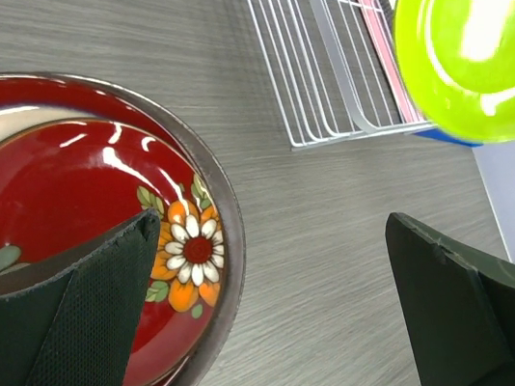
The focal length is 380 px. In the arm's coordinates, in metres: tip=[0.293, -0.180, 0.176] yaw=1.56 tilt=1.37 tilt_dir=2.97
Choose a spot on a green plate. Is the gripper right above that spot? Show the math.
Green plate: at (488, 7)
Where the gripper would land: (137, 275)
Offset right in the image ≈ 0.121 m
Offset up in the image ≈ 0.146 m
Image right, in the arm's axes = (cos(yaw), sin(yaw)) = (cos(1.56), sin(1.56)) = (0.011, 1.000)
Image up, in the arm's axes = (-sin(yaw), cos(yaw)) = (-1.000, 0.011)
Move = offset right × image right + offset up × image up = 0.121 × (0.011, 1.000) + 0.146 × (-1.000, 0.011) = (-0.145, 0.123) m
Target = tip + move = (0.293, -0.180) + (-0.145, 0.123) = (0.148, -0.057) m
Length of the move = √((-0.145)² + 0.123²) = 0.190 m
Lined up (within 0.02 m)? 0.190 ≥ 0.02, so no
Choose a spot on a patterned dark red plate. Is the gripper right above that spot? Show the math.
Patterned dark red plate: at (64, 180)
Where the gripper would land: (137, 275)
Offset right in the image ≈ -0.062 m
Offset up in the image ≈ 0.040 m
Image right, in the arm's axes = (cos(yaw), sin(yaw)) = (cos(1.56), sin(1.56)) = (0.011, 1.000)
Image up, in the arm's axes = (-sin(yaw), cos(yaw)) = (-1.000, 0.011)
Move = offset right × image right + offset up × image up = -0.062 × (0.011, 1.000) + 0.040 × (-1.000, 0.011) = (-0.041, -0.062) m
Target = tip + move = (0.293, -0.180) + (-0.041, -0.062) = (0.252, -0.242) m
Length of the move = √((-0.041)² + (-0.062)²) = 0.074 m
Lined up (within 0.02 m)? 0.074 ≥ 0.02, so no
